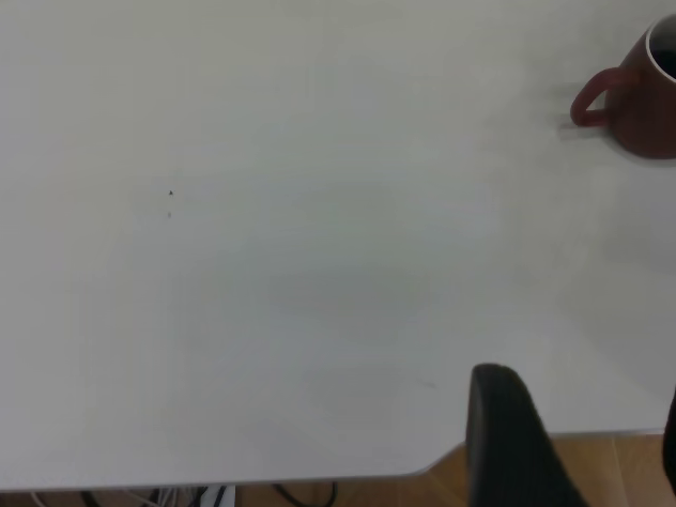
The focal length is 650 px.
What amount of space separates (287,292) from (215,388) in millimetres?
89

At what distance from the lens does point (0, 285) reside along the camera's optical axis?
0.511m

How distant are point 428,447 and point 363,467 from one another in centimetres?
4.7

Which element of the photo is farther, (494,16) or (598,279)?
(494,16)

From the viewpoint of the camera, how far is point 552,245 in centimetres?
51.3

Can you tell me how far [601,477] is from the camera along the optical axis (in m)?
1.225

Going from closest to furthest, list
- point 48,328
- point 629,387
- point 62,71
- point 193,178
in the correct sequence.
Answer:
1. point 629,387
2. point 48,328
3. point 193,178
4. point 62,71

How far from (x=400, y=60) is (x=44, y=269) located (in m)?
0.350

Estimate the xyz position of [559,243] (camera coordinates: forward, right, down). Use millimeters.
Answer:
(514, 174, -8)

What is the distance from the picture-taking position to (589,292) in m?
0.495

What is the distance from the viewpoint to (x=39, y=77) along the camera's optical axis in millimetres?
599

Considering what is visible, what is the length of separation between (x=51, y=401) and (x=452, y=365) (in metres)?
0.287

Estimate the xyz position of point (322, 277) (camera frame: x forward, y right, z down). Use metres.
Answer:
(0.506, -0.012, 0.019)

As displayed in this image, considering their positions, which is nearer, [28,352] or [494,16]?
[28,352]

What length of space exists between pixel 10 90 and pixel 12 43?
2.21 inches

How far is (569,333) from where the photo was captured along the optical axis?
482 millimetres

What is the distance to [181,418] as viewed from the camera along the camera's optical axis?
0.463 m

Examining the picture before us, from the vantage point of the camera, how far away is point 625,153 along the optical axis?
1.797ft

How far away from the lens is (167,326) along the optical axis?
1.616 feet

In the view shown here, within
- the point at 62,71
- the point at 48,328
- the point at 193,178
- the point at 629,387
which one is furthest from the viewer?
the point at 62,71

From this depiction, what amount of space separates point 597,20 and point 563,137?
5.44 inches

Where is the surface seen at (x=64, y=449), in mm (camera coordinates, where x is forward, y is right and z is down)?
(456, -188, 136)
